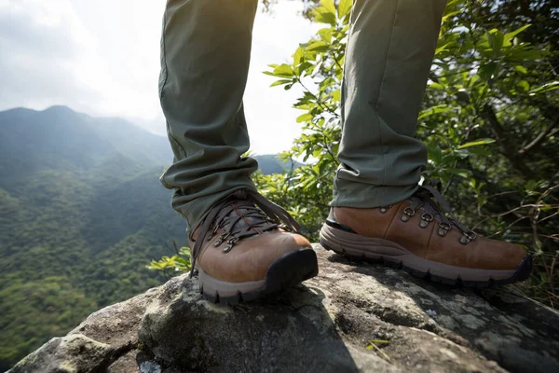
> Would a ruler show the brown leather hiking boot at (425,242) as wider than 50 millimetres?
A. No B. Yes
B.
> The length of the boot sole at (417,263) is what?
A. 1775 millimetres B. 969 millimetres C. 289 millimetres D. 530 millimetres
C.
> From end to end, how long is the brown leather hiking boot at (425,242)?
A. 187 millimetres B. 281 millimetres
B.
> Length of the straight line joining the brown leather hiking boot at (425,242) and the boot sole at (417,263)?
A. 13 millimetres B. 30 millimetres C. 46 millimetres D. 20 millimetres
B.
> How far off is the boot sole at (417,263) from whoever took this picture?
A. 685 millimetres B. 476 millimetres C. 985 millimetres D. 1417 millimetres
B.
